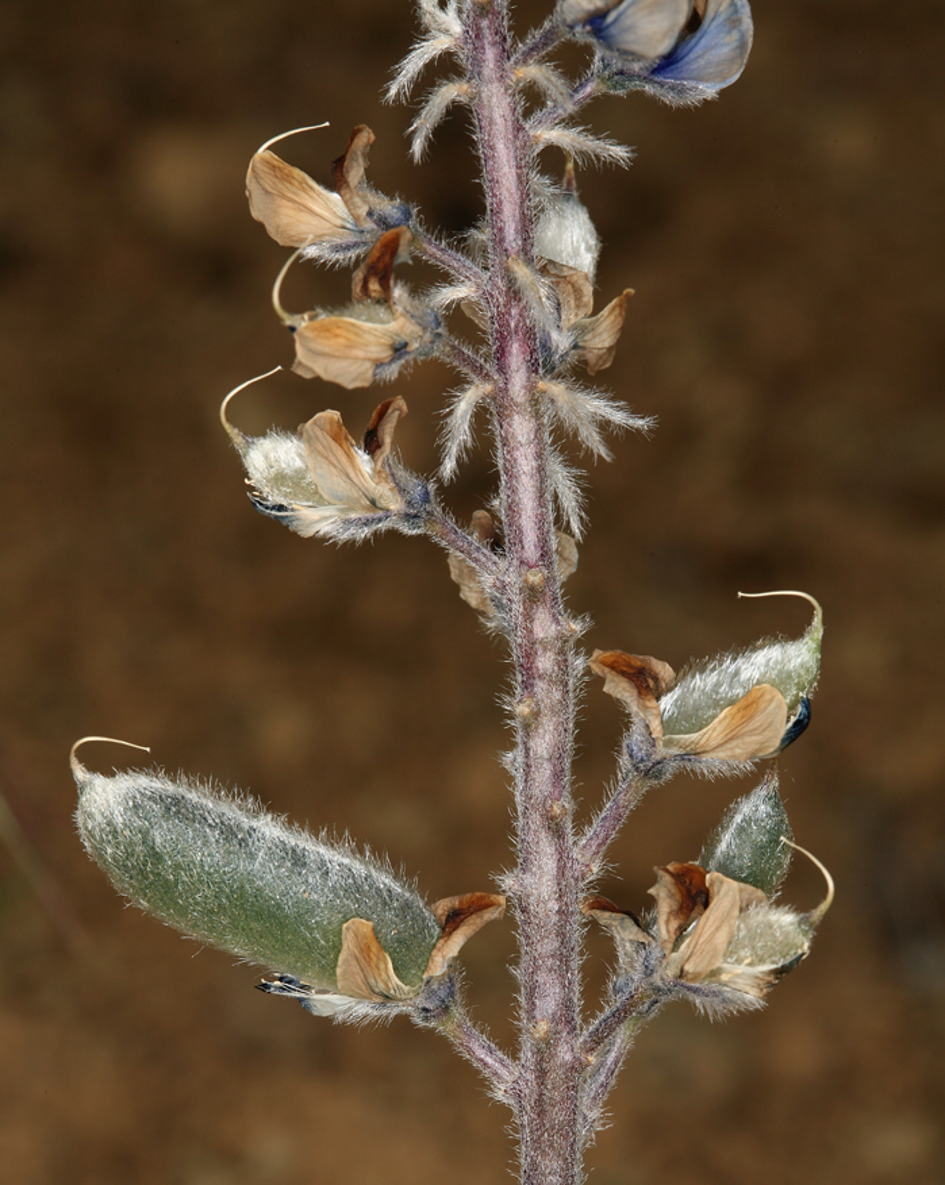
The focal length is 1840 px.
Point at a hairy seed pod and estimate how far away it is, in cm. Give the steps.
Pixel: (248, 878)
Endpoints: (80, 805), (429, 957)
Size in pixels = sqrt((429 - 80)**2 + (957 - 805)**2) = 381 px
Real size ~ 2.7 cm
Distance from the camera = focal length * real size / size in pixels = 1840 * 2.7 / 381 = 13.0 cm
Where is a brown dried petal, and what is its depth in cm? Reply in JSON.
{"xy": [350, 347], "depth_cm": 12.4}
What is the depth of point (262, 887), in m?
0.13
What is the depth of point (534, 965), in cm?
13.1
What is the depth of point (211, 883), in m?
0.13
